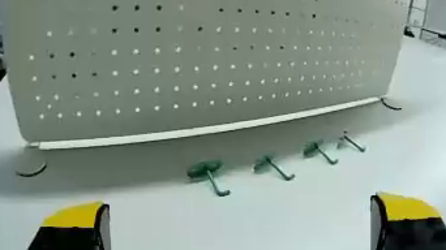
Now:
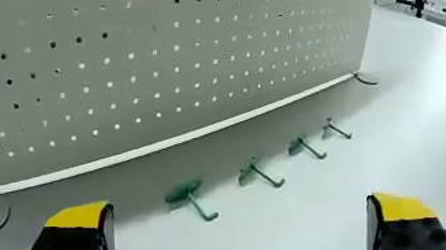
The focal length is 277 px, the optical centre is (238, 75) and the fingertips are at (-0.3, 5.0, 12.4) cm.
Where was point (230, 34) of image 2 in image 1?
[264, 44]
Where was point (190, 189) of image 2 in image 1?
[210, 168]
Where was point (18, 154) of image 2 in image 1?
[66, 116]
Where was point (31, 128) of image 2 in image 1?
[83, 96]
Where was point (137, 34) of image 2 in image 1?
[185, 33]
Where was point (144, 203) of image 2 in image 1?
[165, 175]
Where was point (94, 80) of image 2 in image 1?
[144, 65]
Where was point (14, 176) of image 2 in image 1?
[57, 136]
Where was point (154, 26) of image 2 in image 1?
[200, 28]
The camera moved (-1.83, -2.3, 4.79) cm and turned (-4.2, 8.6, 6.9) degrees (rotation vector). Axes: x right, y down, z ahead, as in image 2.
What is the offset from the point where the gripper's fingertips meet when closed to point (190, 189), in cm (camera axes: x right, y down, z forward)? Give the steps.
In image 1: (210, 168)
Lens distortion: too large to triangulate
Estimated depth ≈ 26.3 cm
Right of the camera ≈ -5.0 cm
Down from the camera ≈ 11.6 cm
From the fingertips = (right, down, depth) − fingertips = (-5.0, 11.6, 26.3) − (-0.3, 5.0, 12.4) = (-4.7, 6.6, 13.9) cm
If I closed now, would that point be between the fingertips? no
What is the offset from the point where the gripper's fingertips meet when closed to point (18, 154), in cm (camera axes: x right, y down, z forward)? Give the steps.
In image 1: (66, 116)
Lens distortion: too large to triangulate
Estimated depth ≈ 21.4 cm
Right of the camera ≈ -23.2 cm
Down from the camera ≈ 8.3 cm
From the fingertips = (right, down, depth) − fingertips = (-23.2, 8.3, 21.4) − (-0.3, 5.0, 12.4) = (-22.9, 3.3, 9.0) cm
If I closed now, would that point be between the fingertips? no
